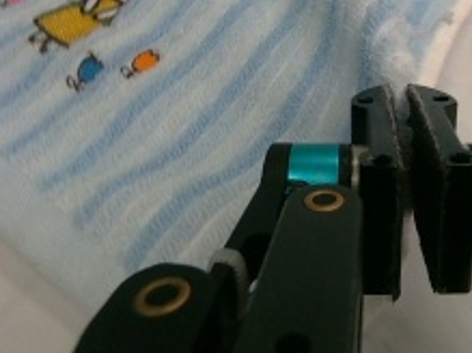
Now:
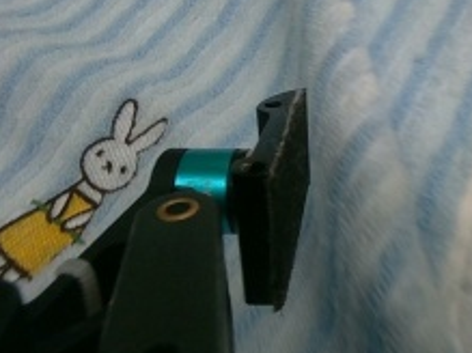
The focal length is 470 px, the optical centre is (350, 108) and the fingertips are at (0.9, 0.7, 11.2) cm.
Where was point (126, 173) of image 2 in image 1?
out of view
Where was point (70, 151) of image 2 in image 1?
out of view
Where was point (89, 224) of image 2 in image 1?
[117, 16]
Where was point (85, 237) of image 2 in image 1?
[114, 25]
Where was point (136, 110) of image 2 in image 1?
out of view
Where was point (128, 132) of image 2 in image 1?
out of view
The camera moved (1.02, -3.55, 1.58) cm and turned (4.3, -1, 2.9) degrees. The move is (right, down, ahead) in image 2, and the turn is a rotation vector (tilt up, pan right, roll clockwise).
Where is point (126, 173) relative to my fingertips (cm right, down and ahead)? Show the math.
Same point in image 1: out of view, so can't triangulate
Depth by eye ≈ 14.2 cm
Right of the camera = (x - centre x) · depth / focal length = (126 - 350) · 14.2 / 470 = -6.8 cm
Down from the camera = (y - centre y) · depth / focal length = (173 - 108) · 14.2 / 470 = 2.0 cm
From the fingertips = (right, down, depth) - fingertips = (-6.8, 2.0, 14.2) - (0.9, 0.7, 11.2) = (-7.7, 1.3, 3.0) cm
Between the fingers? no
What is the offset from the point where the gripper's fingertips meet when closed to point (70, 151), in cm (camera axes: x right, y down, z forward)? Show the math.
Same point in image 1: out of view, so can't triangulate
Depth by eye ≈ 14.8 cm
Right of the camera = (x - centre x) · depth / focal length = (70 - 350) · 14.8 / 470 = -8.8 cm
Down from the camera = (y - centre y) · depth / focal length = (151 - 108) · 14.8 / 470 = 1.4 cm
From the fingertips = (right, down, depth) - fingertips = (-8.8, 1.4, 14.8) - (0.9, 0.7, 11.2) = (-9.7, 0.7, 3.6) cm
Between the fingers? no
